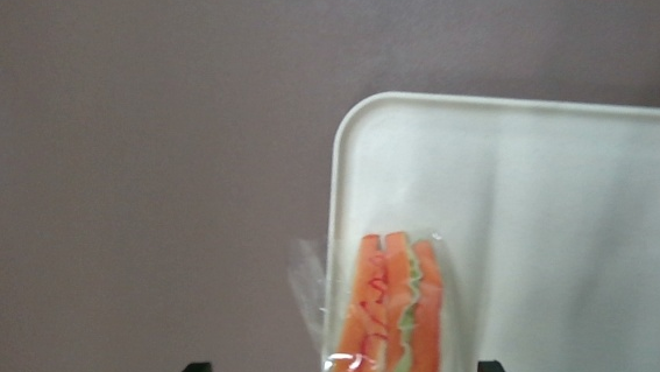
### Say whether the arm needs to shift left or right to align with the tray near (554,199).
Right

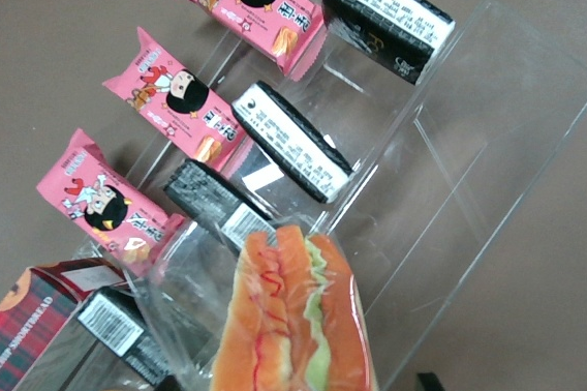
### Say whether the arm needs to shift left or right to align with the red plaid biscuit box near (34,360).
Left

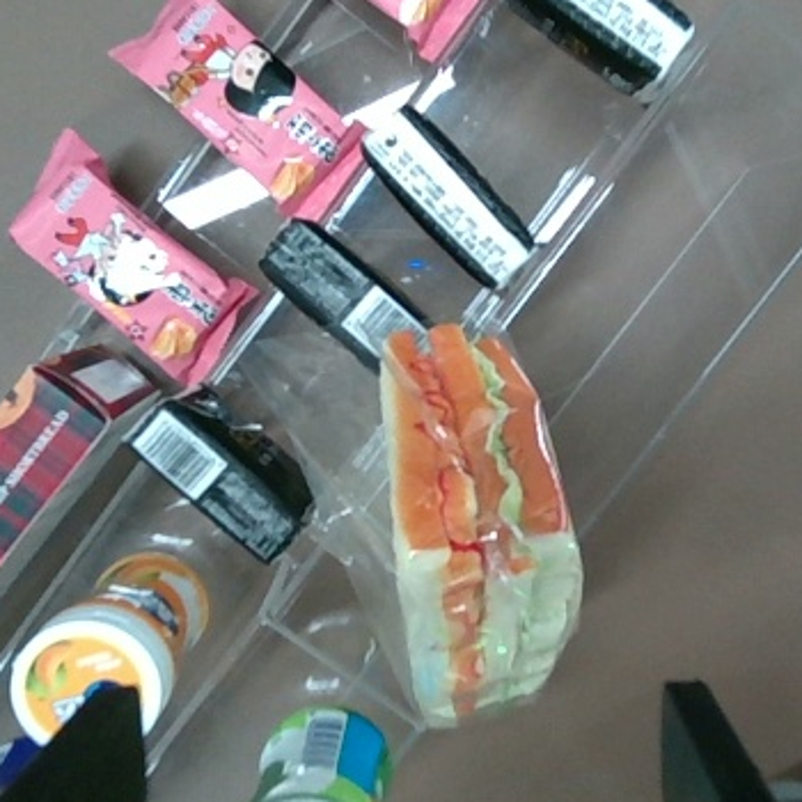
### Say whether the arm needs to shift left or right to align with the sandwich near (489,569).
Right

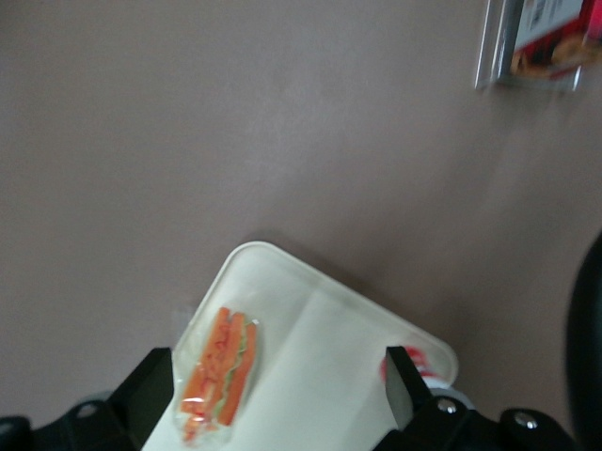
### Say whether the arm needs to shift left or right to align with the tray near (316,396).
Right

